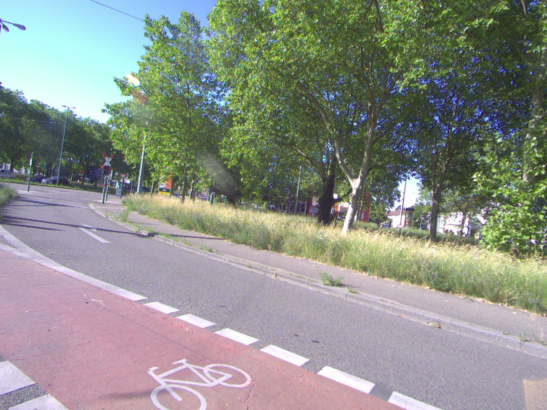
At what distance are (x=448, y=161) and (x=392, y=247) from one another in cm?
2120

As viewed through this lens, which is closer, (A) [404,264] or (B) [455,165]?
(A) [404,264]

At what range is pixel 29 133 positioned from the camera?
70781 millimetres

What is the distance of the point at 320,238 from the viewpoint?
1036cm

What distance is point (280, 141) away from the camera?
26625mm

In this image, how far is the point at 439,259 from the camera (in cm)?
855

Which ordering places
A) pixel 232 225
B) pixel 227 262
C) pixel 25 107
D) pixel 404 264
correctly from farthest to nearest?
pixel 25 107 > pixel 232 225 > pixel 227 262 > pixel 404 264

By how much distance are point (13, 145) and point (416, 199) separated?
71707mm

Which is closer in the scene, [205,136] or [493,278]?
[493,278]

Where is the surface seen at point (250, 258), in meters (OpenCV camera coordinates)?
(-0.68, 1.52, 9.90)

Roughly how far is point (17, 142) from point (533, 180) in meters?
78.1

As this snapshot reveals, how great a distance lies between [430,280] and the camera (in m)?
8.09

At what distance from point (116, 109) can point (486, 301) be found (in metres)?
23.3

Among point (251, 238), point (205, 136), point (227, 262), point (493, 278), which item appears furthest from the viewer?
point (205, 136)

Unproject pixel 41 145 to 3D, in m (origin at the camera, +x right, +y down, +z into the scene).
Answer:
(-46.75, -11.57, 71.15)

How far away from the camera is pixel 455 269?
7.76 meters

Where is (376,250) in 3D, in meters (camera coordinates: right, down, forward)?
(3.06, 1.29, 9.77)

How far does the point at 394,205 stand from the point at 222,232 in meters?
44.7

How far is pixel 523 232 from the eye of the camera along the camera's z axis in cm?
1149

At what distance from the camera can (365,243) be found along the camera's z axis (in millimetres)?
10711

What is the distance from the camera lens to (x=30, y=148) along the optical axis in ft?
228

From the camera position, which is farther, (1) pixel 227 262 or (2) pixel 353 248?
(2) pixel 353 248

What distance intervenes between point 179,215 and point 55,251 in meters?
8.17
